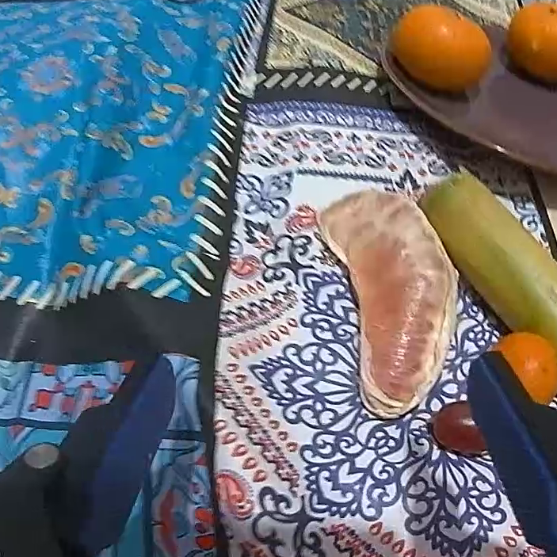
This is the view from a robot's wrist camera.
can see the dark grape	Yes
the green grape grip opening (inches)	Not in this picture
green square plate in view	No
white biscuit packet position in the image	Can't see any white biscuit packet
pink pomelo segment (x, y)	(402, 307)
